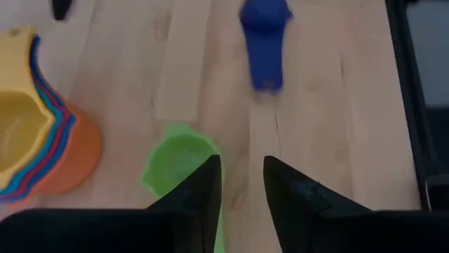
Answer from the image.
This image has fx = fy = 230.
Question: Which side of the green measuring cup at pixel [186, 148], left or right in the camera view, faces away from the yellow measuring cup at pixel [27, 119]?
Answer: Right

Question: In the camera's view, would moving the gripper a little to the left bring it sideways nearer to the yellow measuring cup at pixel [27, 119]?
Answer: Yes

